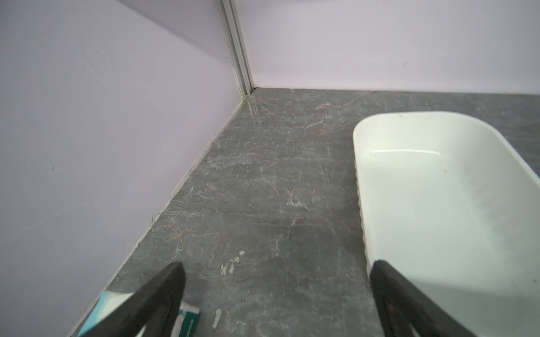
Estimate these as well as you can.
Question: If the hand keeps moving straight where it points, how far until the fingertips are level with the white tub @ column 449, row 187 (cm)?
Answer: 15 centimeters

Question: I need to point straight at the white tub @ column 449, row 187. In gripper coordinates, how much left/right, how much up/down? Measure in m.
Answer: 0.24 meters right and 0.05 meters down

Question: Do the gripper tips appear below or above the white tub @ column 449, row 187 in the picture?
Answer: below

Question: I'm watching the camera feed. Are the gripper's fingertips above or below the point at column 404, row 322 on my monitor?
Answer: above

